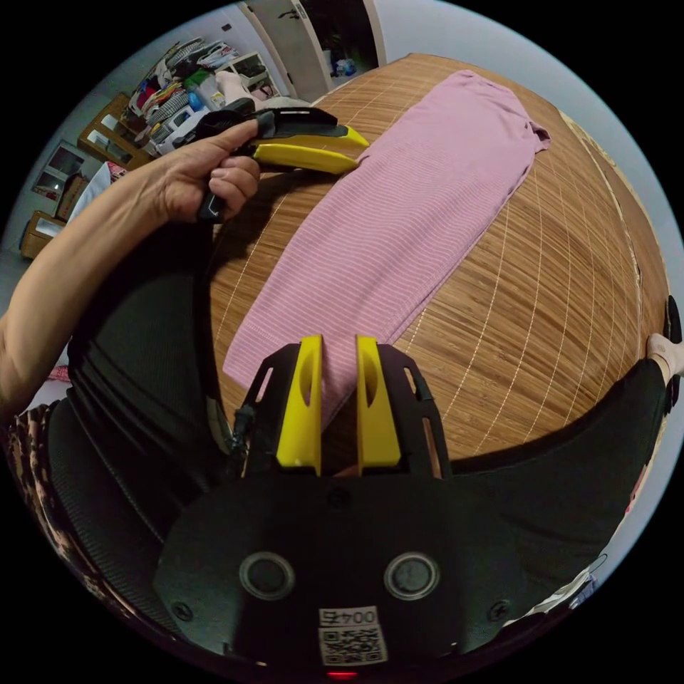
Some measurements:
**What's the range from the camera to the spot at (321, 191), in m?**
roughly 0.240 m

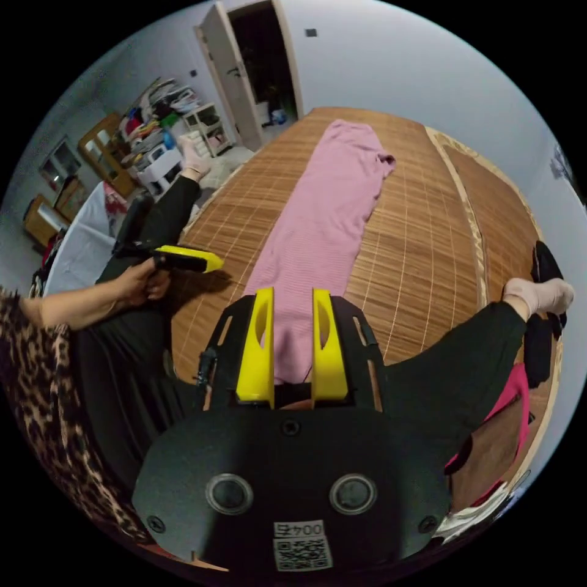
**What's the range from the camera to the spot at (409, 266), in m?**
roughly 0.354 m

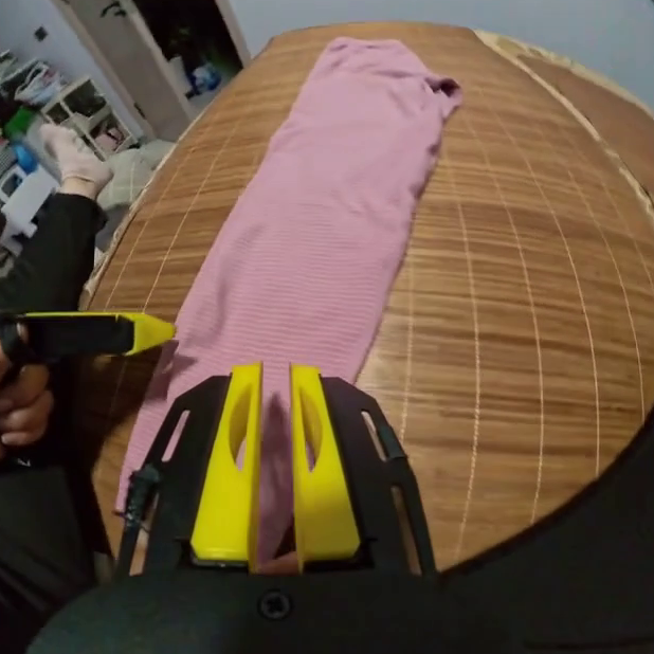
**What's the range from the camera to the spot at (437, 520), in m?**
roughly 0.204 m

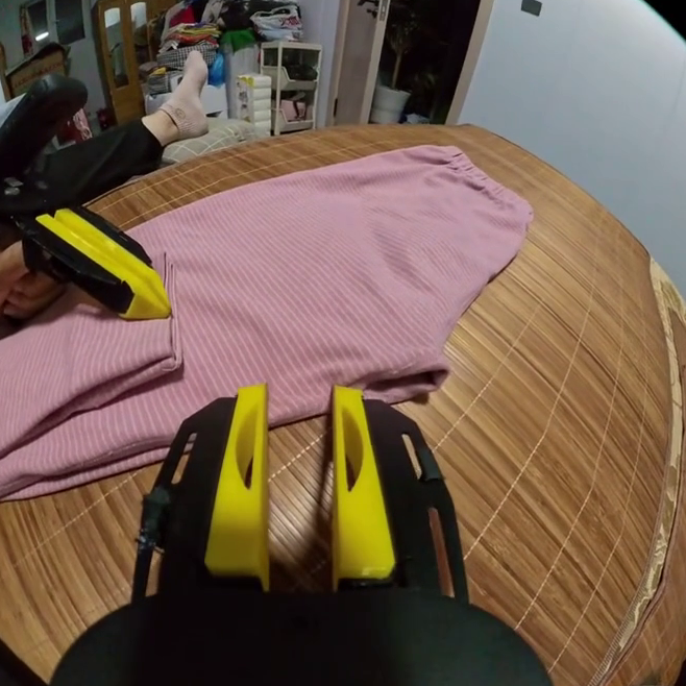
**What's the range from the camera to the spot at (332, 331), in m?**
roughly 0.235 m

